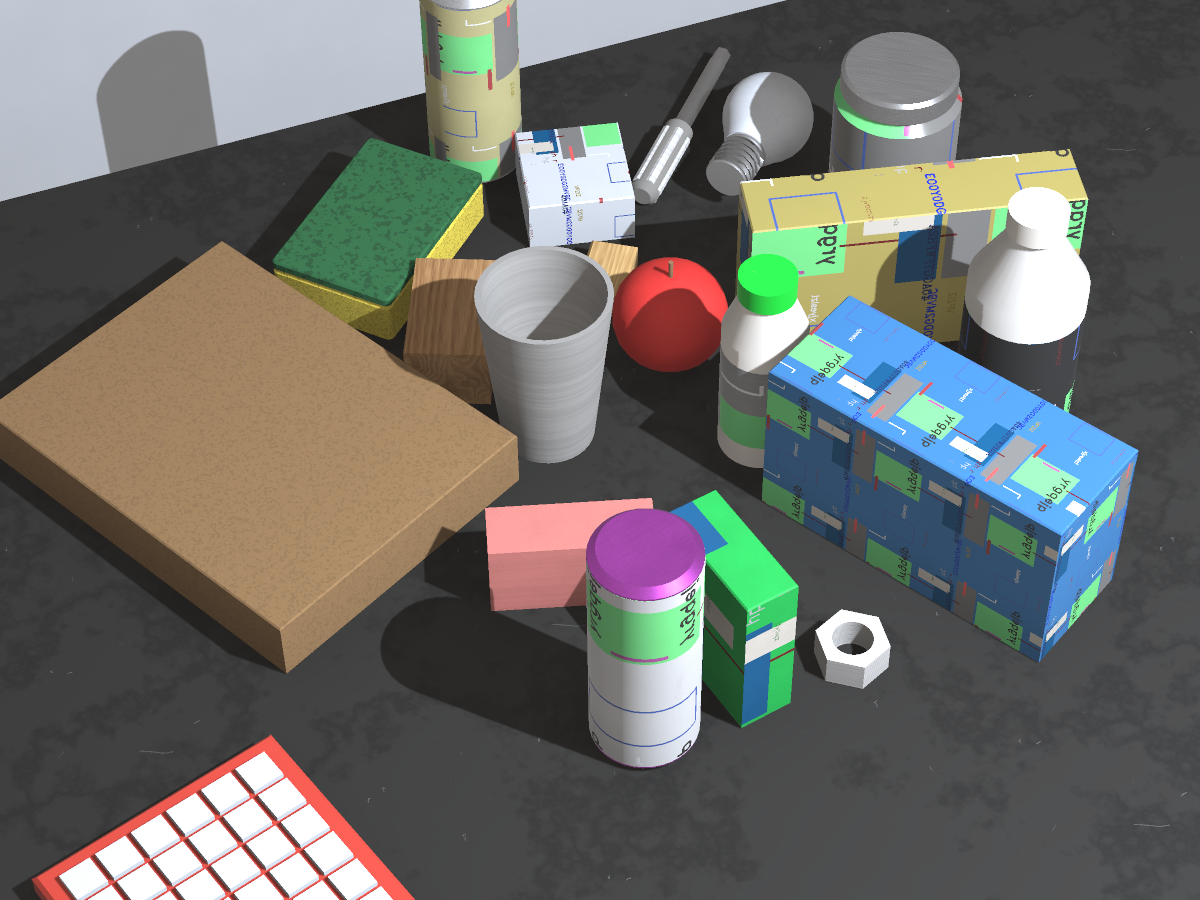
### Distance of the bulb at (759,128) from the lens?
The range from the camera to the bulb at (759,128) is 1.56 m.

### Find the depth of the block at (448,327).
The photo places the block at (448,327) at a depth of 1.47 m.

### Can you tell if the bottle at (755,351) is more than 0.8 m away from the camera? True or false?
True

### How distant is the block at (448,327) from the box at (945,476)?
Taking depth into account, the box at (945,476) and the block at (448,327) are 0.29 m apart.

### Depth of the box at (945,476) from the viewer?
In this image, the depth of the box at (945,476) is roughly 1.32 m.

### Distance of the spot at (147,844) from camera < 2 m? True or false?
True

